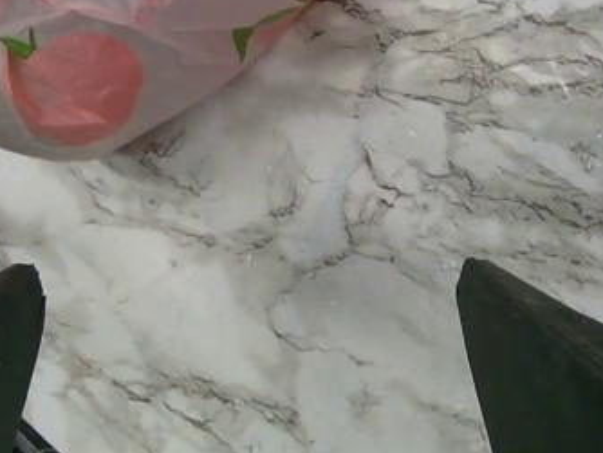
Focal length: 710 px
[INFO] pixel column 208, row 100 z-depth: 0.36 m
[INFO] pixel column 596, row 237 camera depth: 0.27 m
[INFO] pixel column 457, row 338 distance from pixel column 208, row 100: 0.17 m
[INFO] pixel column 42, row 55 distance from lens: 0.26 m
